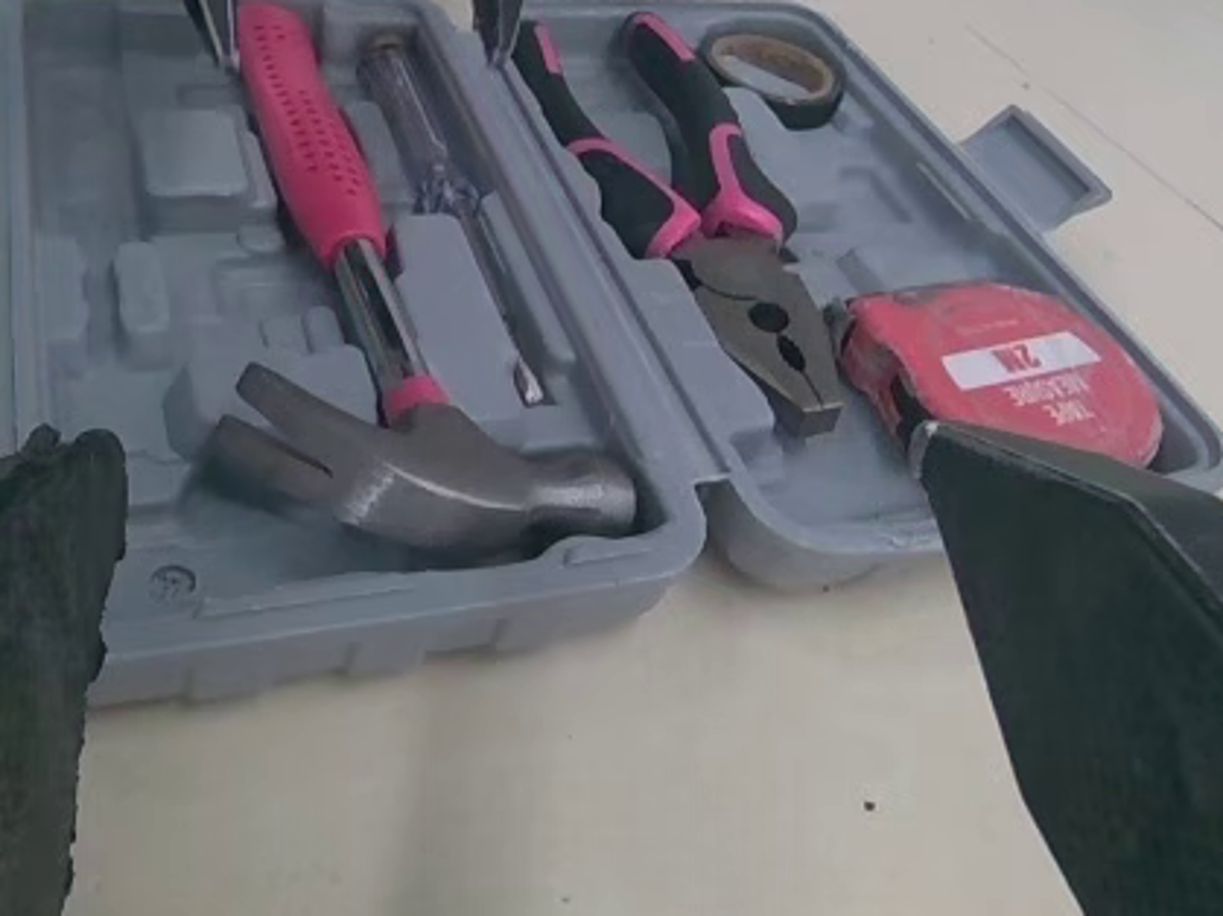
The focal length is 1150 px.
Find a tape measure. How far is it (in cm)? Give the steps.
Pixel: (985, 354)
Edge pixels: (843, 352), (1148, 382)
Span in pixels = √((1148 − 843)² + (382 − 352)²) = 306 px
Real span ≈ 6.4 cm
Depth = focal length × real span ÷ span in pixels = 1150 × 6.4 ÷ 306 = 24.1 cm
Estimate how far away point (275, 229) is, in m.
0.25
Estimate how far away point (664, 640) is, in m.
0.20
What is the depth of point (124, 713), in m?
0.18
